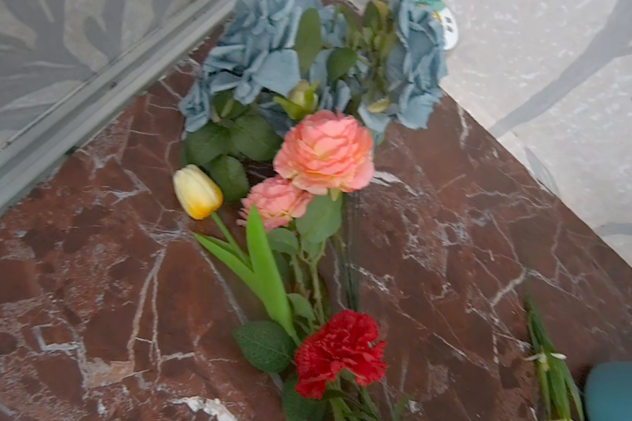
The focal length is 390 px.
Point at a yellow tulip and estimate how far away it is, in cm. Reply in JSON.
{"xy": [195, 188], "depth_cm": 32.7}
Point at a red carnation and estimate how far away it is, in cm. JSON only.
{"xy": [342, 345], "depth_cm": 27.8}
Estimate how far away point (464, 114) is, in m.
0.520
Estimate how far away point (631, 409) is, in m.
0.393
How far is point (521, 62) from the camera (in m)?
0.474
